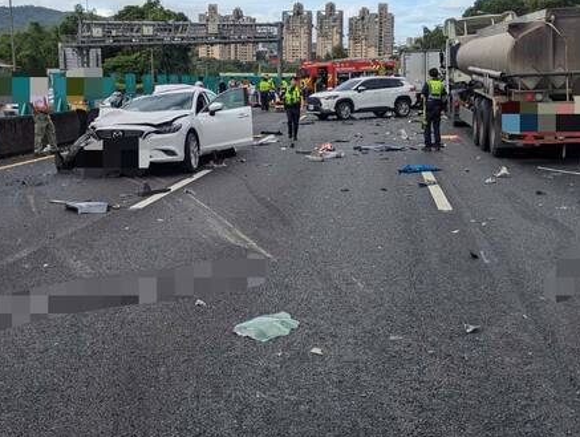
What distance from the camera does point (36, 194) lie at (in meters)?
12.1

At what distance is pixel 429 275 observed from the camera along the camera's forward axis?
6746mm

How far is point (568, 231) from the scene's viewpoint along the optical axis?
8.62 m

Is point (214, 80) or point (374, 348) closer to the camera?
point (374, 348)

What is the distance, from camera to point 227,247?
8003 mm

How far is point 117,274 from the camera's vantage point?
693 centimetres

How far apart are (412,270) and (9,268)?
3.56 metres

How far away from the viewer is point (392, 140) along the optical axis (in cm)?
2225

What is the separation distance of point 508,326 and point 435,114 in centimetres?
1306

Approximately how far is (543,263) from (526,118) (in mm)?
8464

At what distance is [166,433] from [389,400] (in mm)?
1161

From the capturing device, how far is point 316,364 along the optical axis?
4685 mm

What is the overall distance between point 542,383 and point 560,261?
3.15m

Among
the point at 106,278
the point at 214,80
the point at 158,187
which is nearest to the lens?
the point at 106,278

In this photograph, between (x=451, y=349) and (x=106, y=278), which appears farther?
(x=106, y=278)

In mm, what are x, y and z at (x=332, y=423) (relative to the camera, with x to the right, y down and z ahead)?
(206, 990, 3903)

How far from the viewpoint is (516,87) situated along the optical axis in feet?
49.7

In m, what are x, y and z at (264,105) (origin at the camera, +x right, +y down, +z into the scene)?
(-1.38, -6.17, 43.64)

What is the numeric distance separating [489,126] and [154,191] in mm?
8228

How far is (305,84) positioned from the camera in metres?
58.1

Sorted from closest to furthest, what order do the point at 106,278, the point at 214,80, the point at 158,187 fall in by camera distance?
the point at 106,278
the point at 158,187
the point at 214,80

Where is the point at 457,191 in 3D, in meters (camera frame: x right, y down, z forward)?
(2.46, -0.39, 11.79)

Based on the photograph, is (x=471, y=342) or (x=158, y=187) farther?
(x=158, y=187)
